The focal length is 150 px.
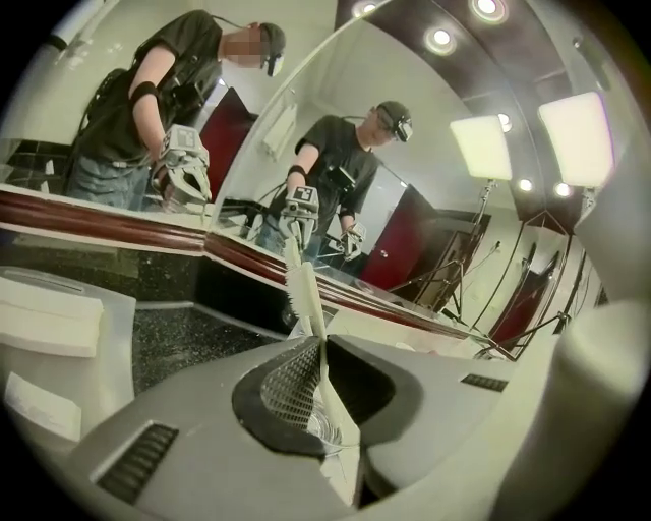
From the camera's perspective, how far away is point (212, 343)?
0.173m

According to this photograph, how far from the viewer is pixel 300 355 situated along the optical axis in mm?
78

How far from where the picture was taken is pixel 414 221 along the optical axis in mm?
1678

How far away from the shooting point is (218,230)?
0.188 m

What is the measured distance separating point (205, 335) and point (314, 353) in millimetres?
190

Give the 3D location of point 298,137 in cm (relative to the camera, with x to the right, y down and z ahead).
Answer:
(-22.3, -120.0, 130.2)

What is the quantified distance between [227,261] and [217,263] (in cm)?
1.7

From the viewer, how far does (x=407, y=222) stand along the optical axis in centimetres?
166.1

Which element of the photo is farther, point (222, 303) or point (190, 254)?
point (222, 303)

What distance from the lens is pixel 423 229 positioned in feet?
5.726

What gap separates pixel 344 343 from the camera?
0.290 ft

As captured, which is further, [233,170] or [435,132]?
[435,132]

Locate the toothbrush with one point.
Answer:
(302, 296)

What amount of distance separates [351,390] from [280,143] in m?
1.352

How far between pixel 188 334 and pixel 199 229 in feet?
0.481

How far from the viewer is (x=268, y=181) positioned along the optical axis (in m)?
1.391

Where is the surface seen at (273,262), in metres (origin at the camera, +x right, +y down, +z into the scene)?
(-0.068, 0.006, 0.215)

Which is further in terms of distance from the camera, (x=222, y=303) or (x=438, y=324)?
(x=438, y=324)
